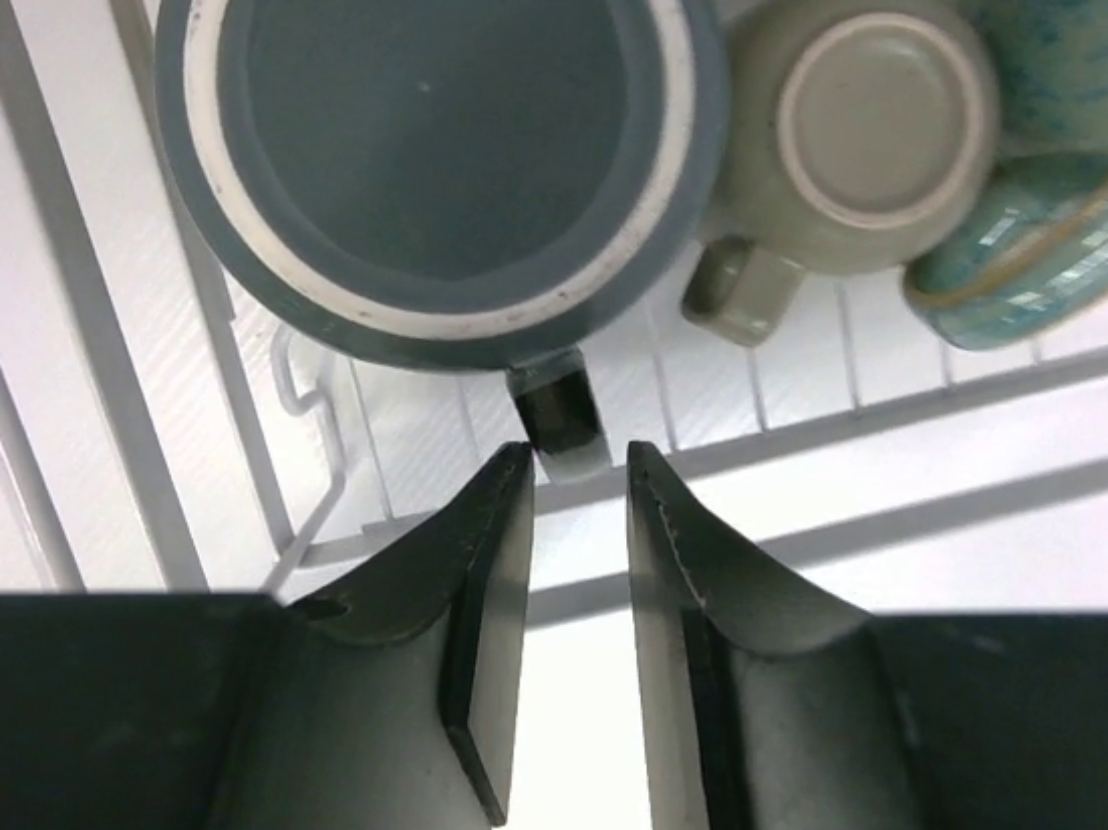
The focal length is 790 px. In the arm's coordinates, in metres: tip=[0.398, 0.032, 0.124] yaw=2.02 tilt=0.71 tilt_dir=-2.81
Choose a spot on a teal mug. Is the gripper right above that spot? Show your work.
Teal mug: pixel (1096, 59)
Going straight down, the gripper lands at: (576, 461)
Offset right in the image ≈ 0.091 m
Offset up in the image ≈ 0.073 m
Image right, in the arm's axes = (cos(yaw), sin(yaw)) = (cos(2.02), sin(2.02)) = (-0.434, 0.901)
Image up, in the arm's axes = (-sin(yaw), cos(yaw)) = (-0.901, -0.434)
Move = offset right × image right + offset up × image up = 0.091 × (-0.434, 0.901) + 0.073 × (-0.901, -0.434) = (-0.105, 0.050) m
Goal = tip + move = (0.398, 0.032) + (-0.105, 0.050) = (0.293, 0.082) m
Distance to move = √((-0.105)² + 0.050²) = 0.116 m
Lined up (within 0.02 m)? 0.116 ≥ 0.02, so no
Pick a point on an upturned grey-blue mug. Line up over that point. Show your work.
Upturned grey-blue mug: pixel (442, 89)
Going straight down, the gripper lands at: (576, 461)
Offset right in the image ≈ -0.021 m
Offset up in the image ≈ 0.064 m
Image right, in the arm's axes = (cos(yaw), sin(yaw)) = (cos(2.02), sin(2.02)) = (-0.434, 0.901)
Image up, in the arm's axes = (-sin(yaw), cos(yaw)) = (-0.901, -0.434)
Move = offset right × image right + offset up × image up = -0.021 × (-0.434, 0.901) + 0.064 × (-0.901, -0.434) = (-0.049, -0.047) m
Goal = tip + move = (0.398, 0.032) + (-0.049, -0.047) = (0.349, -0.015) m
Distance to move = √((-0.049)² + (-0.047)²) = 0.068 m
Lined up before the move (within 0.02 m)? 0.068 ≥ 0.02, so no
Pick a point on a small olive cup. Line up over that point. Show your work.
Small olive cup: pixel (875, 119)
Going straight down, the gripper lands at: (576, 461)
Offset right in the image ≈ 0.056 m
Offset up in the image ≈ 0.064 m
Image right, in the arm's axes = (cos(yaw), sin(yaw)) = (cos(2.02), sin(2.02)) = (-0.434, 0.901)
Image up, in the arm's axes = (-sin(yaw), cos(yaw)) = (-0.901, -0.434)
Move = offset right × image right + offset up × image up = 0.056 × (-0.434, 0.901) + 0.064 × (-0.901, -0.434) = (-0.082, 0.023) m
Goal = tip + move = (0.398, 0.032) + (-0.082, 0.023) = (0.316, 0.055) m
Distance to move = √((-0.082)² + 0.023²) = 0.085 m
Lined up before the move (within 0.02 m)? 0.085 ≥ 0.02, so no
